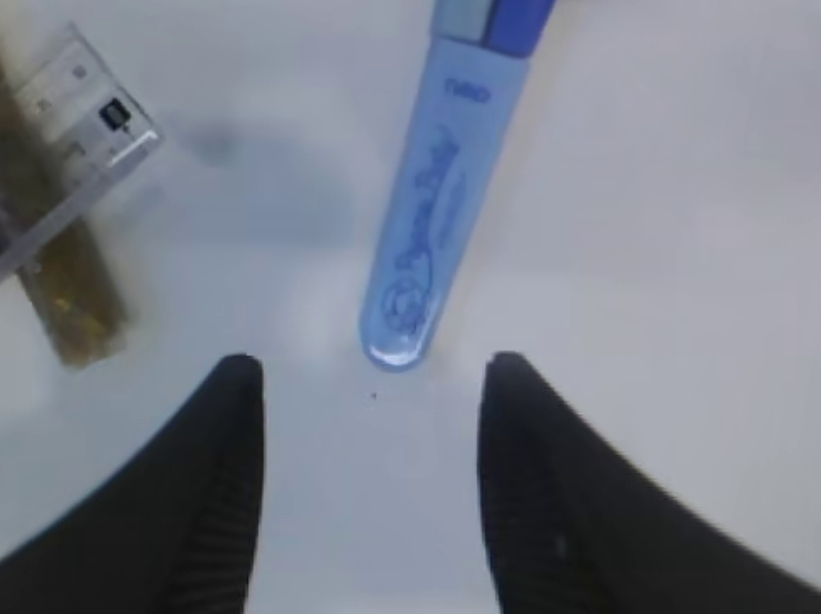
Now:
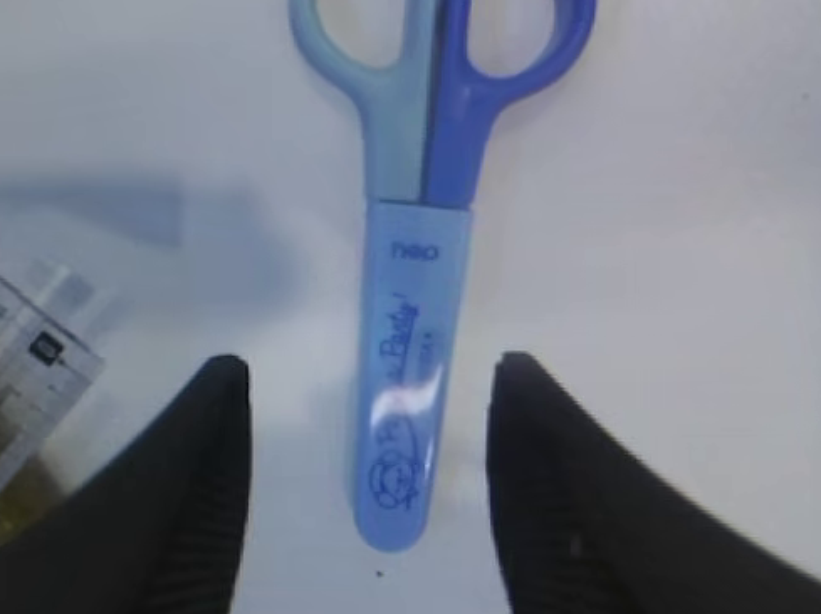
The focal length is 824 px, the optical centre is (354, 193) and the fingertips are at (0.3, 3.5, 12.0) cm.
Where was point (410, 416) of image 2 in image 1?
[431, 249]
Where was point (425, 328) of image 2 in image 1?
[461, 168]
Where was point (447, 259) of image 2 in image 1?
[496, 103]
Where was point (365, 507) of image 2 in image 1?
[373, 320]
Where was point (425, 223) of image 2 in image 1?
[482, 66]
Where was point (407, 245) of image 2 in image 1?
[460, 83]
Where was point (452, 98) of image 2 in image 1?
out of view
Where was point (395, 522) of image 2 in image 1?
[397, 340]
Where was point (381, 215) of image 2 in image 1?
[442, 51]
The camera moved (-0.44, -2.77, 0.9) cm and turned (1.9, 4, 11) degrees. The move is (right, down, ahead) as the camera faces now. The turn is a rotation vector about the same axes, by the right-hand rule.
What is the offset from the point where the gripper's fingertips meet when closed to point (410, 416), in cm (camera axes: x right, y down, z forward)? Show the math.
Same point in image 1: (431, 249)
Lens distortion: small
With the camera's turn undone = (431, 249) rotated by (-1.9, -4, -11) degrees = (386, 266)
Disparity in y = 266 - 416 = -150 px
Pixels from centre = 266 - 193 = 73 px
Depth = (focal length * move down - pixels from centre * move ahead) / disparity = (824 * (-2.77) - 73 * 0.9) / (-150) = (-2282.48 - 65.7) / (-150) = -2348.18 / (-150) = 15.7 cm
Right of the camera = (x - centre x) * depth / focal length = (410 - 354) * 15.7 / 824 = 1.1 cm
Down from the camera = (y - centre y) * depth / focal length = (416 - 193) * 15.7 / 824 = 4.2 cm
From the fingertips = (right, down, depth) - fingertips = (1.1, 4.2, 15.7) - (0.3, 3.5, 12.0) = (0.8, 0.7, 3.7) cm
Between the fingers? no
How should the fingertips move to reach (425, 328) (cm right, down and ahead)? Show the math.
Same point in image 1: (461, 168)
Lens distortion: small
With the camera's turn undone = (461, 168) rotated by (-1.9, -4, -11) degrees = (399, 181)
Disparity in y = 181 - 328 = -147 px
Pixels from centre = 181 - 193 = -12 px
Depth = (focal length * move down - pixels from centre * move ahead) / disparity = (824 * (-2.77) - (-12) * 0.9) / (-147) = (-2282.48 - (-10.8)) / (-147) = -2271.68 / (-147) = 15.5 cm
Right of the camera = (x - centre x) * depth / focal length = (425 - 354) * 15.5 / 824 = 1.3 cm
Down from the camera = (y - centre y) * depth / focal length = (328 - 193) * 15.5 / 824 = 2.5 cm
From the fingertips = (right, down, depth) - fingertips = (1.3, 2.5, 15.5) - (0.3, 3.5, 12.0) = (1.0, -1.0, 3.5) cm
Between the fingers? no
